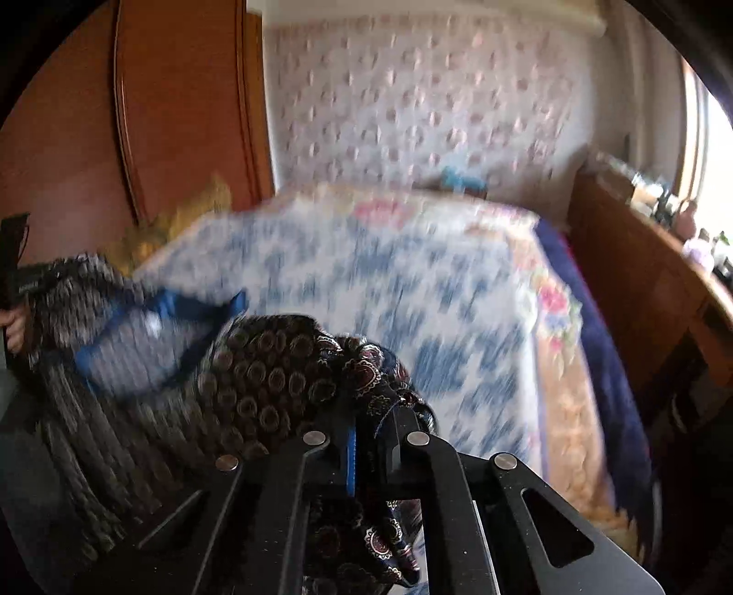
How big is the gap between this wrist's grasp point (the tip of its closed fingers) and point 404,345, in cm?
13.4

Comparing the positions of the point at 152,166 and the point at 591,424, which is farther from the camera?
the point at 152,166

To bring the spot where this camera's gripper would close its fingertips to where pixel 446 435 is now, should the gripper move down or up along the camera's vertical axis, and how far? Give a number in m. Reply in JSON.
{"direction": "down", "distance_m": 0.052}

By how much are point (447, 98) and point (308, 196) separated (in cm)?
118.2

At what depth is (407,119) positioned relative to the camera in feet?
5.222

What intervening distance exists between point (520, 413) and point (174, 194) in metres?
1.130

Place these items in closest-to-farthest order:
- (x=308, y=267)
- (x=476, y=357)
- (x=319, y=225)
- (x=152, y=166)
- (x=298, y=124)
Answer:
(x=476, y=357) < (x=308, y=267) < (x=319, y=225) < (x=152, y=166) < (x=298, y=124)

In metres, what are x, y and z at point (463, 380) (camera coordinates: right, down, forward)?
(0.082, 0.056, 0.227)

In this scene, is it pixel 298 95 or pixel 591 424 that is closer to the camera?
pixel 591 424

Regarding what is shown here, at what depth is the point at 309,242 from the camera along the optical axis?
1.348ft

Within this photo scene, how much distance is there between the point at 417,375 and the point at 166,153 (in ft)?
3.468

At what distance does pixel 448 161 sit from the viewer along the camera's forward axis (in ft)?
5.637

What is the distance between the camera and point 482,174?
169.9 cm

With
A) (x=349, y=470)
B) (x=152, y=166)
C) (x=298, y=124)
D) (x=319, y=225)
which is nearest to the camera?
(x=349, y=470)

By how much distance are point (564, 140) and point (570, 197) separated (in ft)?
1.419

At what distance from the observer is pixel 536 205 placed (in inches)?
66.72

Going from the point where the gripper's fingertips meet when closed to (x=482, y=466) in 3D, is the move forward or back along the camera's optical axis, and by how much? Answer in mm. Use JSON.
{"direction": "back", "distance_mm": 62}

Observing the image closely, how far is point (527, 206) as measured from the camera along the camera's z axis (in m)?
1.722

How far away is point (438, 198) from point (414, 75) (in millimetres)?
1002

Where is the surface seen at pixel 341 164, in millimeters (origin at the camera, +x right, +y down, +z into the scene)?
(-187, -1107, 1915)

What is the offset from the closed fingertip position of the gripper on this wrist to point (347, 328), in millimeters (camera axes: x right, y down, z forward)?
(-20, -22, 147)

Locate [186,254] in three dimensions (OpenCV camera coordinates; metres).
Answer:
(-0.298, -0.098, 0.398)

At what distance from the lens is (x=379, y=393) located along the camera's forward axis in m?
0.099

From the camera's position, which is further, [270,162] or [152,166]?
[270,162]

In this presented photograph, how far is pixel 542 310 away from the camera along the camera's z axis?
0.658 metres

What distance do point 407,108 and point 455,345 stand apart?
1.909 metres

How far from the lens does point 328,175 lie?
199.1 cm
